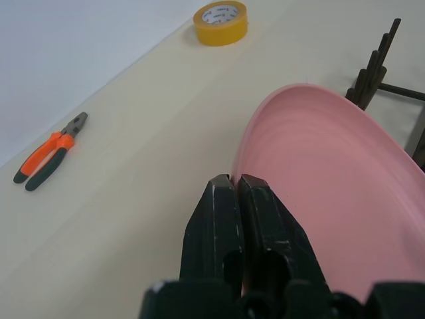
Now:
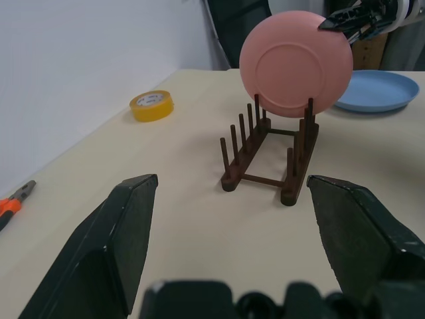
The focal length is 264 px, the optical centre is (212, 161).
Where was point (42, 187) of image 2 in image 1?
[93, 119]
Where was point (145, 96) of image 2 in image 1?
[213, 8]
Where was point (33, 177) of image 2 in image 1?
[84, 105]
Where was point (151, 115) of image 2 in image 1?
[220, 37]
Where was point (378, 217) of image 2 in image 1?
on the gripper
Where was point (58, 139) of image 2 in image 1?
[109, 61]
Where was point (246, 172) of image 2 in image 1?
hidden
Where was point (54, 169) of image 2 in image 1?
[105, 98]
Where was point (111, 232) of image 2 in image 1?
on the gripper
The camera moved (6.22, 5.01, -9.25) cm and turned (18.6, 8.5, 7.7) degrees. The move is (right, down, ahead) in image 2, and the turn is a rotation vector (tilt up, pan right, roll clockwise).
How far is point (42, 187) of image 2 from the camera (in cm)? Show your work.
In image 1: (93, 119)
Lens distortion: small
Without the rotation = (93, 119) rotated by (-18.6, -8.5, -7.7) degrees = (41, 226)
Shift in y = 226 - 187 = 39 px
Pixels from centre = 226 - 161 = 65 px
Depth = (focal length * move down - pixels from centre * move ahead) / shift = (264 * 5.01 - 65 * (-9.25)) / 39 = (1322.64 - (-601.25)) / 39 = 1923.89 / 39 = 49.3 cm
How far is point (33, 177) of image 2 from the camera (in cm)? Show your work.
In image 1: (84, 105)
Lens distortion: small
Without the rotation = (84, 105) rotated by (-18.6, -8.5, -7.7) degrees = (31, 212)
Shift in y = 212 - 177 = 35 px
Pixels from centre = 212 - 161 = 51 px
Depth = (focal length * move down - pixels from centre * move ahead) / shift = (264 * 5.01 - 51 * (-9.25)) / 35 = (1322.64 - (-471.75)) / 35 = 1794.39 / 35 = 51.3 cm
